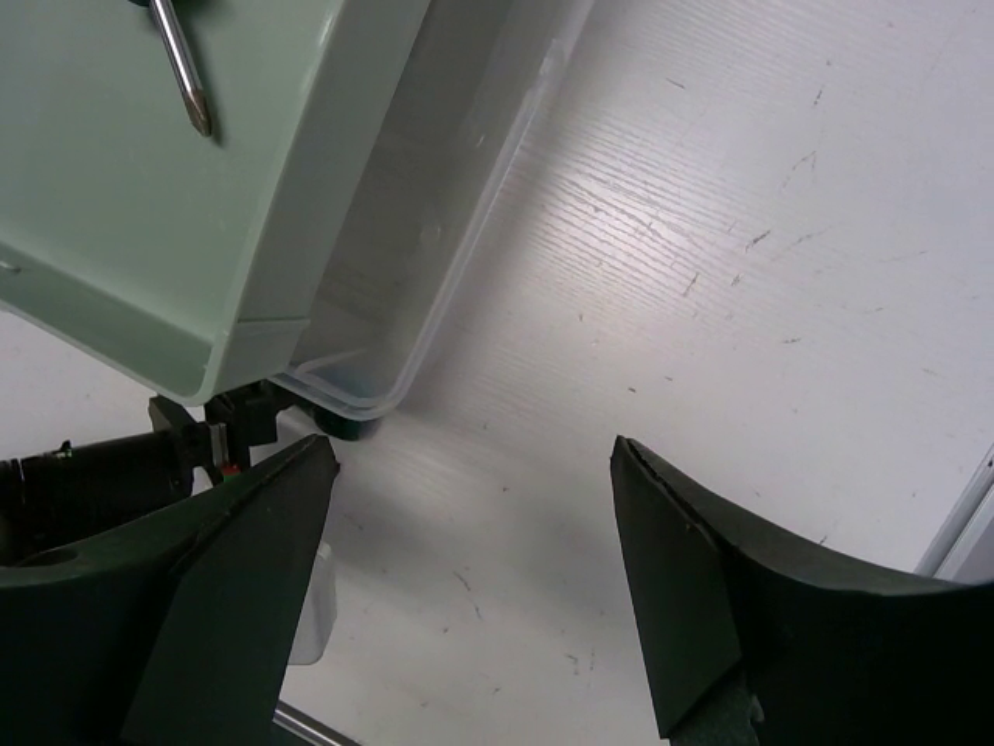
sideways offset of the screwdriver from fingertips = Left by 8 centimeters
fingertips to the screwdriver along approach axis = 9 centimeters
